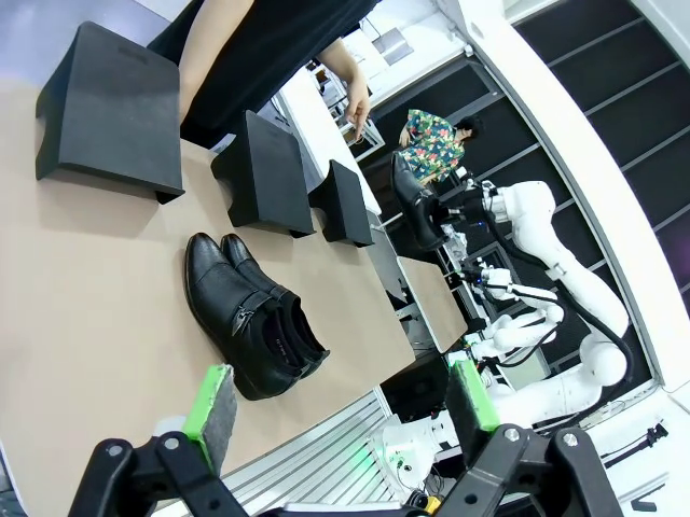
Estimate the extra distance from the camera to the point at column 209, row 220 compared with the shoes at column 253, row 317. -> 15.3 cm farther.
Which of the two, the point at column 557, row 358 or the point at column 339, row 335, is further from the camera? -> The point at column 557, row 358 sits farther back.
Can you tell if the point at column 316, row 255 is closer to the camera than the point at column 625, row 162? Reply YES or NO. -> YES.
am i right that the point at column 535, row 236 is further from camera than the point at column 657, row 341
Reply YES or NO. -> NO.
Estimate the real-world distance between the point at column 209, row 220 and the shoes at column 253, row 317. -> About 24.6 cm, straight-line.
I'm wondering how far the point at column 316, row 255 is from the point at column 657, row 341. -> Best guess: 450.7 cm.
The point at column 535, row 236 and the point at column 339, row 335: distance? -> My estimate is 50.9 cm.
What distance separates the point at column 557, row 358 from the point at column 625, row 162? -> They're about 255.5 cm apart.
